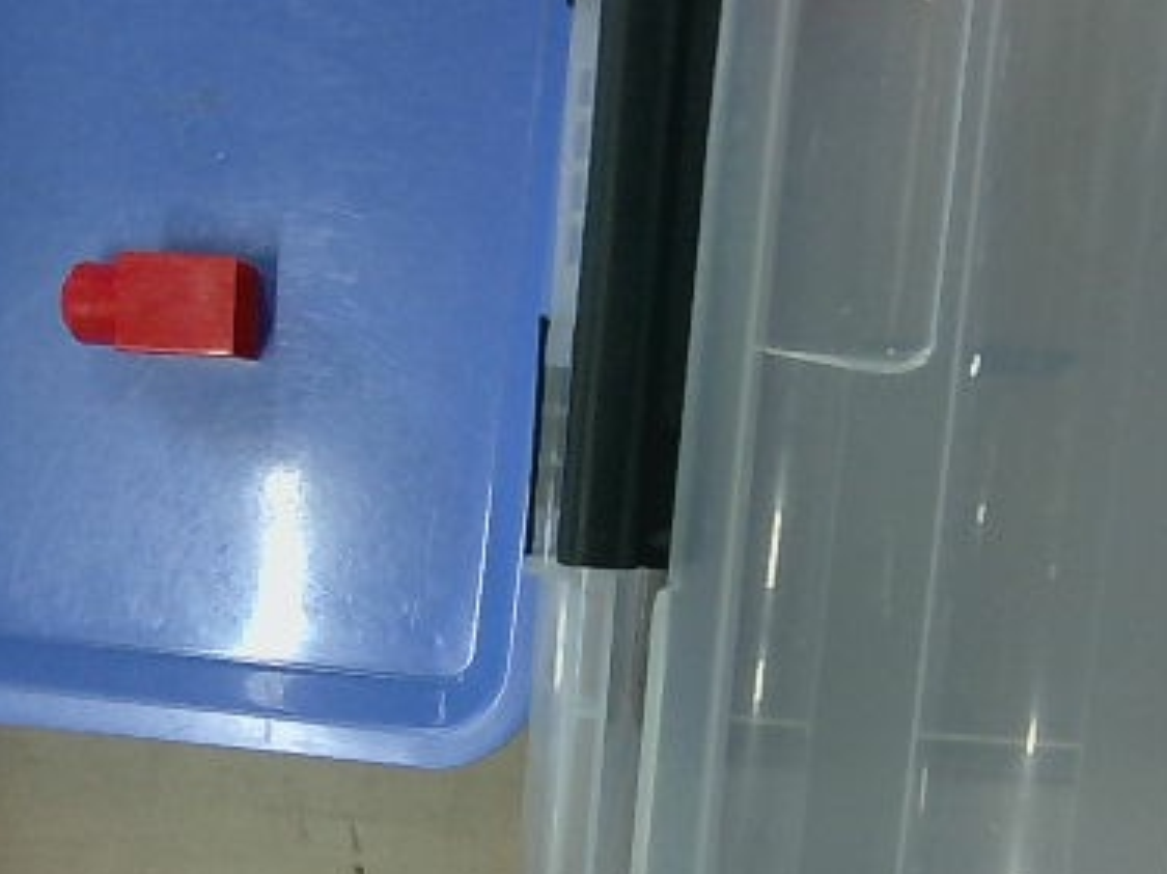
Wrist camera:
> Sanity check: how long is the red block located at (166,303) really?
Looks like 63 mm.
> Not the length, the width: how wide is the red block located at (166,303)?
Approximately 33 mm.
